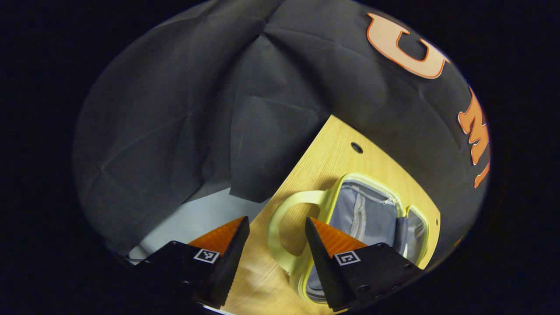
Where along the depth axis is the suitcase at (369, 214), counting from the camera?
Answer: 224 mm
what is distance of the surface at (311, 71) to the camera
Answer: 408 mm
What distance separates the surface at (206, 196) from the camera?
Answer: 958 mm
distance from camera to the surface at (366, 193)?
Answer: 253 mm
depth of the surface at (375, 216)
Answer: 222 mm
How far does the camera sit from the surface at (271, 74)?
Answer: 427 mm
